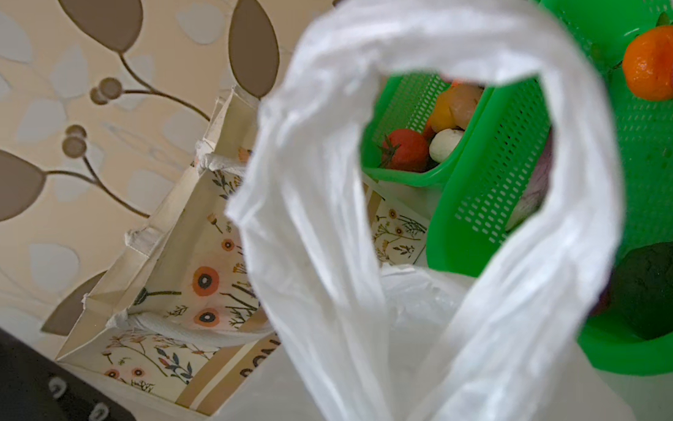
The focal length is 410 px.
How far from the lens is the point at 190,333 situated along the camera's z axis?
1.414ft

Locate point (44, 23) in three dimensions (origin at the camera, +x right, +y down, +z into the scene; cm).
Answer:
(-36.9, -22.5, 62.1)

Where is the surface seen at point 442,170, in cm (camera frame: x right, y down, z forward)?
(11.9, -4.1, 44.0)

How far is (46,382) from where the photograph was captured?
0.156m

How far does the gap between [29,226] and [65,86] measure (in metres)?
0.184

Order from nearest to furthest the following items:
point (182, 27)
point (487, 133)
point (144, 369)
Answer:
1. point (487, 133)
2. point (144, 369)
3. point (182, 27)

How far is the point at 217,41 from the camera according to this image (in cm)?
70.0

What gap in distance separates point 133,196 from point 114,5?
0.249 metres

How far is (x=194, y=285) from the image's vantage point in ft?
1.467

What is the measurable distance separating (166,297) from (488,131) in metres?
0.355

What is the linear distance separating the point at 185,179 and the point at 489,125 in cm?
43.3

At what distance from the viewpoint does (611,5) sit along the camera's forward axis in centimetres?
40.8

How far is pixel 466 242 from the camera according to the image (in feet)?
1.322

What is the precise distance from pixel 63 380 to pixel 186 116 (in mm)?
573

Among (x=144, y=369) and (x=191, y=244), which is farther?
(x=144, y=369)

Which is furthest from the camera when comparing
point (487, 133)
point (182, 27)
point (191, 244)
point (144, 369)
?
point (182, 27)

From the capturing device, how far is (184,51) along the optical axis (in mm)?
684

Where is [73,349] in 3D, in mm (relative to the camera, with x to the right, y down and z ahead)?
(-257, 132, 459)

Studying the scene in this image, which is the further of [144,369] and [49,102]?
[49,102]

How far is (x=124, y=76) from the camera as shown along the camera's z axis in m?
0.658

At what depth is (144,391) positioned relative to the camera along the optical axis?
48.9 centimetres

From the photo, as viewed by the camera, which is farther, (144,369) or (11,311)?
(11,311)

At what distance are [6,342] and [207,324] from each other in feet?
1.022
